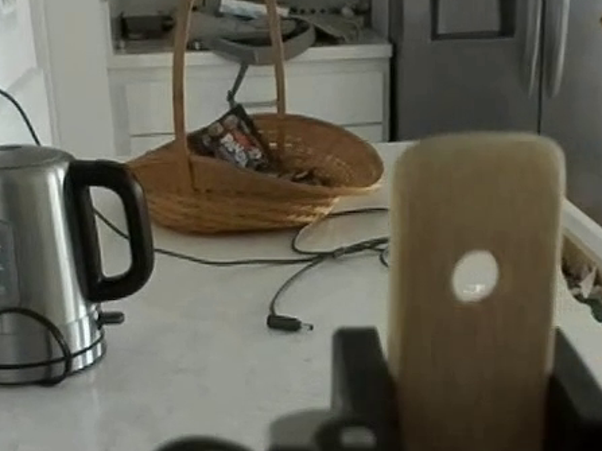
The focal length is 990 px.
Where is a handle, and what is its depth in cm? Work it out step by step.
Location: (474, 337)
Opposite edges: (389, 364), (549, 371)
Span in the image = √((549 − 389)² + (371 − 364)²) = 160 px
True span ≈ 2.3 cm
Depth = focal length × true span / span in the image = 990 × 2.3 / 160 = 14.2 cm
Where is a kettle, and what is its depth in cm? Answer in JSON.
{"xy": [23, 263], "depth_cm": 83.1}
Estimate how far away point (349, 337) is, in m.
0.161
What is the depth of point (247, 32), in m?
2.795
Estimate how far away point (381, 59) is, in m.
2.839
